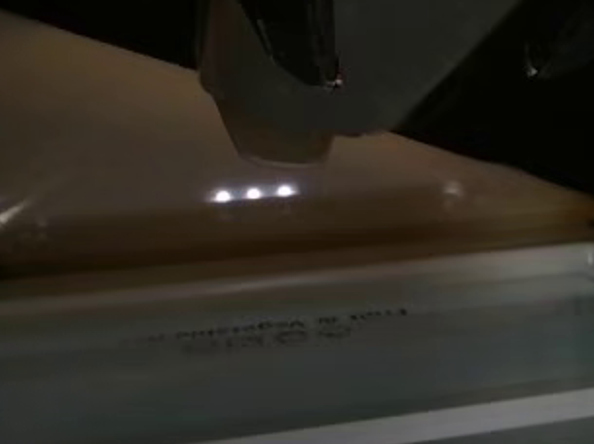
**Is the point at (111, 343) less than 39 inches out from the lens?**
yes

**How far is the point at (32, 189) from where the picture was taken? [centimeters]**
about 57.6 centimeters

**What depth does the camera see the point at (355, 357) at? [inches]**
about 16.2 inches

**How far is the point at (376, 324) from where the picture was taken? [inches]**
about 18.7 inches

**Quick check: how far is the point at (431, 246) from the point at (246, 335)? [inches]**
about 6.5 inches

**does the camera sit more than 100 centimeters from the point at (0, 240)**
no

